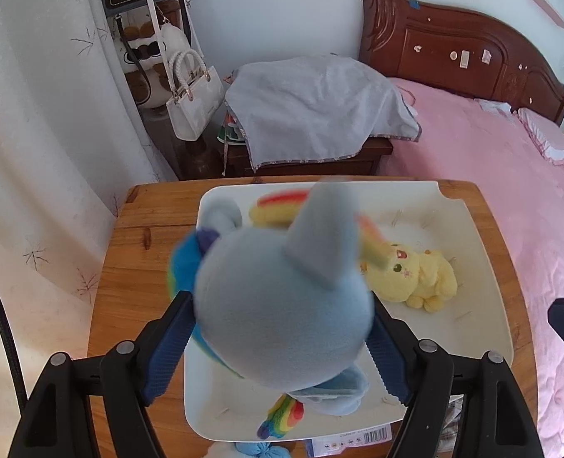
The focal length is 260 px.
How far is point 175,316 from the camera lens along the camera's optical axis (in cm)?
9.1

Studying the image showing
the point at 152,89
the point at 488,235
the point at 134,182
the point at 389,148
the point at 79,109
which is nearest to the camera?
the point at 79,109

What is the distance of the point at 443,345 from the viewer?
0.800ft

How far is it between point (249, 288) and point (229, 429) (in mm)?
160

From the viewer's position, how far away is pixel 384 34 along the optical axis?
2.213 feet

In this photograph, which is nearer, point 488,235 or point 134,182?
point 488,235

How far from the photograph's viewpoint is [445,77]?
2.618 feet

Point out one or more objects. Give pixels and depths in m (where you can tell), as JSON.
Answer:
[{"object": "wooden table", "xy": [127, 265], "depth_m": 0.305}, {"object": "yellow plush dog", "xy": [418, 277], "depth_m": 0.245}, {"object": "pink bed", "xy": [523, 198]}, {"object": "white tray", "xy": [489, 324]}, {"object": "cloth-covered nightstand", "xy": [314, 115], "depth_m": 0.651}, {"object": "rainbow mane", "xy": [184, 270]}]

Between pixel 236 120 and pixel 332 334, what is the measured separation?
0.608 m

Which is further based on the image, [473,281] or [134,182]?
[134,182]

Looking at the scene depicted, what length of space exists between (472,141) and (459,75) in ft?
1.383

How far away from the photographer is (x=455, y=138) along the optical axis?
65.5 centimetres

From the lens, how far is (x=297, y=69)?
0.661 meters

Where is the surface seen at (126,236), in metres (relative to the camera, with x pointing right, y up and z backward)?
(-0.231, -0.011, -0.330)

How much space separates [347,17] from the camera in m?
0.710

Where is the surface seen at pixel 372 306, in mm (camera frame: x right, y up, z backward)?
(36, -31, -95)

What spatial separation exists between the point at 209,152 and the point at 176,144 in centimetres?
14.4

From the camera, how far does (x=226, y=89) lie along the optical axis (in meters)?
0.710
